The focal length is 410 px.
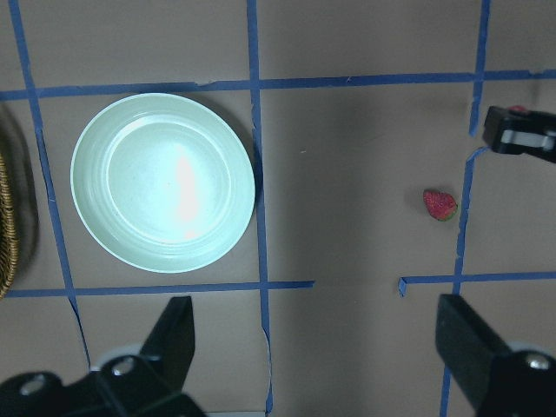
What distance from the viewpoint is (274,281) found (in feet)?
1.645

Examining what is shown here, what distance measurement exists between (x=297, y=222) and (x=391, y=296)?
0.506 ft

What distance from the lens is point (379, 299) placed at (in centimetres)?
51.1

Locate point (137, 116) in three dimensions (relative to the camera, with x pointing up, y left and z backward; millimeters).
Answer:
(96, 156, -431)

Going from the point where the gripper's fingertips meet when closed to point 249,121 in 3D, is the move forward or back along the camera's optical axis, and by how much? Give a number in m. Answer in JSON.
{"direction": "forward", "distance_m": 0.285}

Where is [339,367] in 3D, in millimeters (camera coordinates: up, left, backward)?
(-213, -72, -540)

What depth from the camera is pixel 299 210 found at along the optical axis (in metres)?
0.475

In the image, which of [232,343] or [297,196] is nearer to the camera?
[297,196]

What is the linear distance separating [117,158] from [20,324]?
263 mm

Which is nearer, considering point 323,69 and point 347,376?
point 323,69

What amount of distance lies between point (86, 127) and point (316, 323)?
353 millimetres

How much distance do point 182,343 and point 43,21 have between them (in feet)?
1.394

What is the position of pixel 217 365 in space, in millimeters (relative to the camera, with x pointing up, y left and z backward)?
(-209, 89, -537)

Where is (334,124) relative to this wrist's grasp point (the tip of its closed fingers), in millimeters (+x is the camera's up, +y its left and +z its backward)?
(129, -42, -288)

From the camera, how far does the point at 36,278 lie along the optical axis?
49.7 centimetres

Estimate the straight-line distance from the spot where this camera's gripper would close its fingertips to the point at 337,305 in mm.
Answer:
368

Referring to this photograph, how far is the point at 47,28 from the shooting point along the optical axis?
0.414 meters

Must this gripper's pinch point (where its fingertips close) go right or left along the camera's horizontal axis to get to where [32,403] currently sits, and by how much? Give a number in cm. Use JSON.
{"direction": "left", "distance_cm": 6.6}

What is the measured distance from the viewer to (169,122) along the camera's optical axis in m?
0.436

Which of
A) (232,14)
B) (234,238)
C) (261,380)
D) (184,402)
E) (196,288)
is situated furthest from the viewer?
(261,380)

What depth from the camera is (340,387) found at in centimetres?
55.0

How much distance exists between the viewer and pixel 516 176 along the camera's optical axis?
466mm

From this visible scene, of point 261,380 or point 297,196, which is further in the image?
point 261,380

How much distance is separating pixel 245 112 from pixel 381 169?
16.6cm

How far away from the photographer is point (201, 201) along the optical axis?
0.464 metres

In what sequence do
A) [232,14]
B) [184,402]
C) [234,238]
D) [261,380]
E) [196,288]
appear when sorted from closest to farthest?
[184,402], [232,14], [234,238], [196,288], [261,380]

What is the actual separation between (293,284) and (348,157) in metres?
0.170
